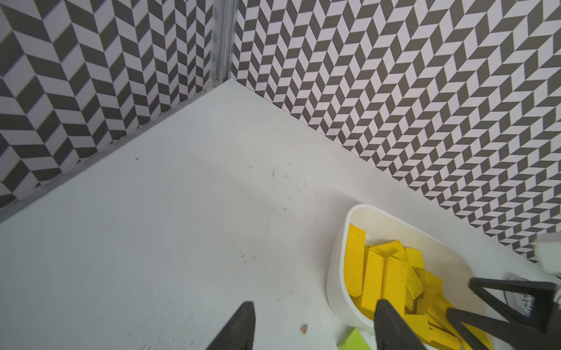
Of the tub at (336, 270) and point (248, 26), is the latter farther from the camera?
yes
